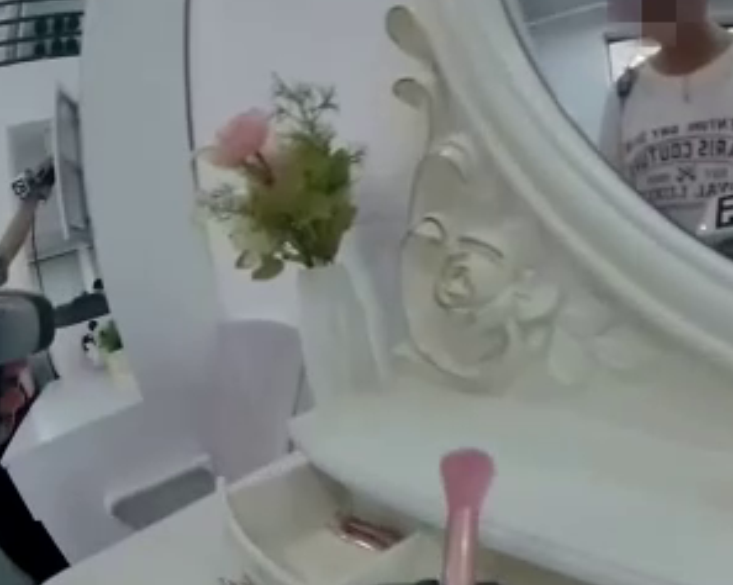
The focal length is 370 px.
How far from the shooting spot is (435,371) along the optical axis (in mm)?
323

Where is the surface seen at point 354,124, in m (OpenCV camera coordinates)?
(-0.018, -0.185, 0.423)

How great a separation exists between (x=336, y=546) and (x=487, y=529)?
0.171 m

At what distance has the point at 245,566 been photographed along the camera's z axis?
0.181m

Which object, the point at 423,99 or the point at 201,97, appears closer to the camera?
the point at 423,99

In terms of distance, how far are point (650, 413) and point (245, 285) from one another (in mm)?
752

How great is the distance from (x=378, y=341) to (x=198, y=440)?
73.1 cm

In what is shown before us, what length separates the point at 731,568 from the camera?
0.232 feet

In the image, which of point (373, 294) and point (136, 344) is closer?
point (373, 294)

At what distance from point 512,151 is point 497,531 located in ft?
0.724

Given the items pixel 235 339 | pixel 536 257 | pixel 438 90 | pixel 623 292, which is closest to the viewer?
pixel 623 292

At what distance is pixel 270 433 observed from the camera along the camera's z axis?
2.043ft

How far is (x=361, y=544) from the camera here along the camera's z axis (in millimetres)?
252

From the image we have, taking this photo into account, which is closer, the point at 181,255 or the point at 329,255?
the point at 329,255

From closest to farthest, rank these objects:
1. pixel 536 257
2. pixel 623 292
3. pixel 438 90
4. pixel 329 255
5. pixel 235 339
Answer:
pixel 623 292 → pixel 536 257 → pixel 438 90 → pixel 329 255 → pixel 235 339

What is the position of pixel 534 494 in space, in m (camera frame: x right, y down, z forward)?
(0.083, 0.101, 0.155)

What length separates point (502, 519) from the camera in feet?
0.466

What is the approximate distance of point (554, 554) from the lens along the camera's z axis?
11.6 centimetres

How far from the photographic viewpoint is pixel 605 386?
0.201m

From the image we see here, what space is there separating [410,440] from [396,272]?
20.2 centimetres

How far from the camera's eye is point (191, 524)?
32.7cm

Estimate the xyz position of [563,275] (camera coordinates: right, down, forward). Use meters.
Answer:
(0.124, -0.016, 0.219)

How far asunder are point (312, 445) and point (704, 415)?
26.7 cm
